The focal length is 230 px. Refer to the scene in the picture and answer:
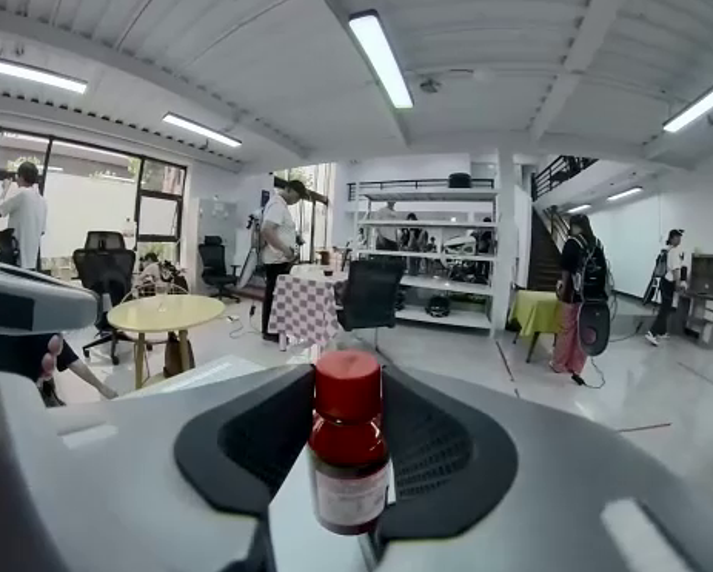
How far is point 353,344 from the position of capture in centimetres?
261.5

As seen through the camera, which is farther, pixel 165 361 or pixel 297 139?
pixel 297 139

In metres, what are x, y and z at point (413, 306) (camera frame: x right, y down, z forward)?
(0.887, 0.320, 3.599)

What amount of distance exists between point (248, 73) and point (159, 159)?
3055 mm

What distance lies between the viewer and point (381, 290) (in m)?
1.941

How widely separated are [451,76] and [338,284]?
96.45 inches

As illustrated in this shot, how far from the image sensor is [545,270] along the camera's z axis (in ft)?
16.735

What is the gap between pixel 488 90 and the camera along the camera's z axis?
1.854m

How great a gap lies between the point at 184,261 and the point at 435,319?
478.2 centimetres

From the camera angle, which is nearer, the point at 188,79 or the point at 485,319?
the point at 188,79

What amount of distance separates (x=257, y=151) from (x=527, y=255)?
6.250 meters

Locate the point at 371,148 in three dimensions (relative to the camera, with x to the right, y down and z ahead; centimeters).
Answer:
(27.5, -233.8, 356.5)

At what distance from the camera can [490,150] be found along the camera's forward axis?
2850 millimetres

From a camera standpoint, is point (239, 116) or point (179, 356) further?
point (239, 116)

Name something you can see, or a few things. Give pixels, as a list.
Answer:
- bottle (347, 444)

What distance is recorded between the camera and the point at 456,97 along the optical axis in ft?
6.928

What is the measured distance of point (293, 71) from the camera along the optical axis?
180.6 cm

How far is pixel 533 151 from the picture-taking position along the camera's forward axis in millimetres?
2561
